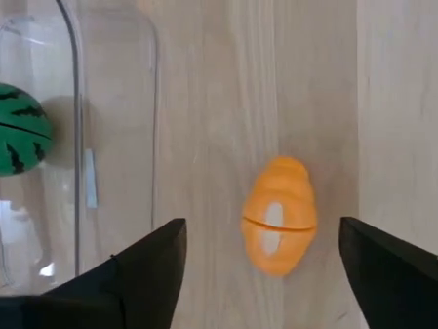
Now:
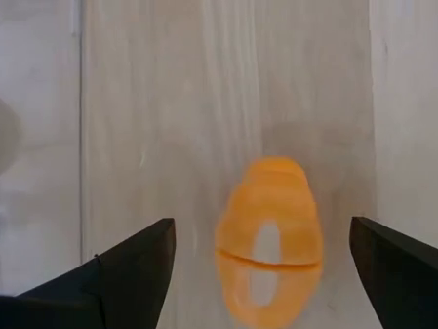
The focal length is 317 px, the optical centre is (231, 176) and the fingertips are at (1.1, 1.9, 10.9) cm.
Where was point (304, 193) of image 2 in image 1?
[304, 182]
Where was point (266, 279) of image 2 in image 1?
[274, 237]
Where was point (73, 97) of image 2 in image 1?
[149, 113]
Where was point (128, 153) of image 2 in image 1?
[185, 153]
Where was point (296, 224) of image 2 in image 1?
[296, 202]
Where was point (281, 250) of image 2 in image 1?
[284, 218]
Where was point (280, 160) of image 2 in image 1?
[289, 159]
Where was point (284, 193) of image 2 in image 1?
[289, 182]
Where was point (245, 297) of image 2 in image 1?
[260, 249]
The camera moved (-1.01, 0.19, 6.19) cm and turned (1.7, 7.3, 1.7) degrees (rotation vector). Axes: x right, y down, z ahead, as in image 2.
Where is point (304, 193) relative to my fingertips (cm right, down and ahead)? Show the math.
Same point in image 1: (304, 182)
Lens distortion: small
With the camera's turn undone = (304, 182) rotated by (-1.7, -7.3, -1.7) degrees = (263, 190)
Shift in x = 263 - 304 = -41 px
Pixels from centre = 263 - 231 = 32 px
Depth = (focal length * move right - pixels from centre * move ahead) / shift = (317 * (-1.01) - 32 * 6.19) / (-41) = (-320.17 - 198.08) / (-41) = -518.25 / (-41) = 12.6 cm
Right of the camera = (x - centre x) * depth / focal length = (304 - 231) * 12.6 / 317 = 2.9 cm
Down from the camera = (y - centre y) * depth / focal length = (193 - 176) * 12.6 / 317 = 0.7 cm
Offset = (right, down, depth) - fingertips = (2.9, 0.7, 12.6) - (1.1, 1.9, 10.9) = (1.8, -1.2, 1.7) cm
Between the fingers? no
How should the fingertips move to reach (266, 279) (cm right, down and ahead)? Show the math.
Same point in image 1: (274, 237)
Lens distortion: small
With the camera's turn undone = (274, 237) rotated by (-1.7, -7.3, -1.7) degrees = (235, 245)
Shift in y = 245 - 279 = -34 px
Pixels from centre = 245 - 176 = 69 px
Depth = (focal length * move down - pixels from centre * move ahead) / shift = (317 * 0.19 - 69 * 6.19) / (-34) = (60.23 - 427.11) / (-34) = -366.88 / (-34) = 10.8 cm
Right of the camera = (x - centre x) * depth / focal length = (266 - 231) * 10.8 / 317 = 1.2 cm
Down from the camera = (y - centre y) * depth / focal length = (279 - 176) * 10.8 / 317 = 3.5 cm
Offset = (right, down, depth) - fingertips = (1.2, 3.5, 10.8) - (1.1, 1.9, 10.9) = (0.1, 1.6, -0.1) cm
Between the fingers? maybe
